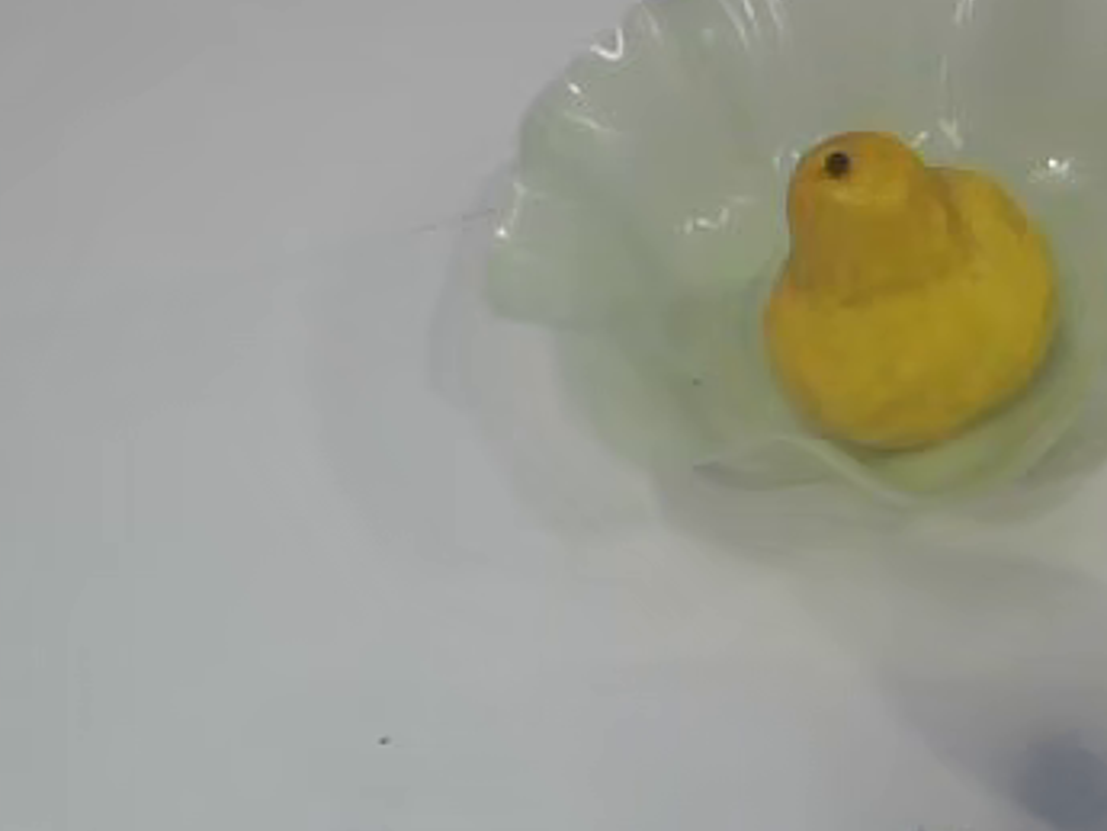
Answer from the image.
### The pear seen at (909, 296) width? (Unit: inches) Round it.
approx. 3in

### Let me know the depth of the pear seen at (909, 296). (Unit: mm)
approx. 381mm

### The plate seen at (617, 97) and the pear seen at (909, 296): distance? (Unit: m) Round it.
approx. 0.13m

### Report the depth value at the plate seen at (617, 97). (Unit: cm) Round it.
approx. 46cm

